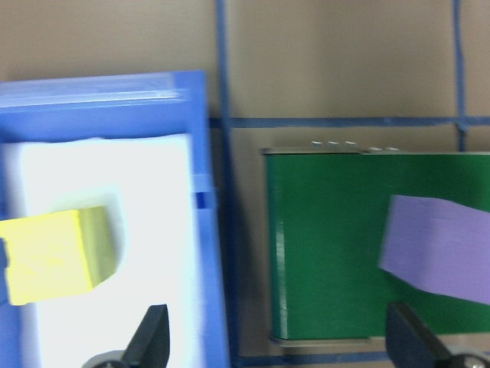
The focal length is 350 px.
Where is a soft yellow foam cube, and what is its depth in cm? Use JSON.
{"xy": [60, 252], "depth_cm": 26.6}
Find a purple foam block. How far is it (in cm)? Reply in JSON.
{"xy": [436, 247], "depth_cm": 25.1}
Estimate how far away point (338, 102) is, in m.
0.35
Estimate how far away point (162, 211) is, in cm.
32.2
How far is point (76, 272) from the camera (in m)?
0.27
